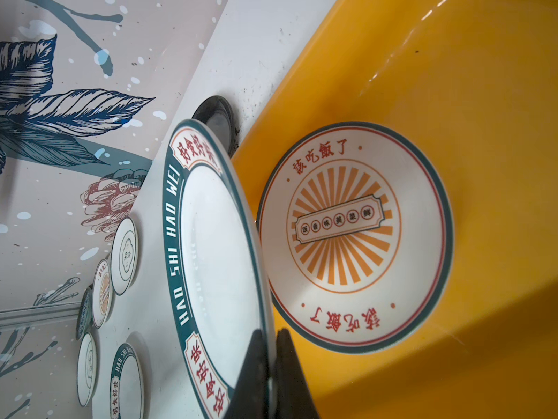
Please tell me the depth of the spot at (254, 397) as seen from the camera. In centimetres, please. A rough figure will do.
6 cm
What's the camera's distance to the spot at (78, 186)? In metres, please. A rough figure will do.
0.54 m
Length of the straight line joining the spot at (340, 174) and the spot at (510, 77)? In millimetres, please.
125 mm
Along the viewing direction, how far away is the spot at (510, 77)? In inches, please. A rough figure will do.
6 in
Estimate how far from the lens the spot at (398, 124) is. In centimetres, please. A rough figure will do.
20 cm
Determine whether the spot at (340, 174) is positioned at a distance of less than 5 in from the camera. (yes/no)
No
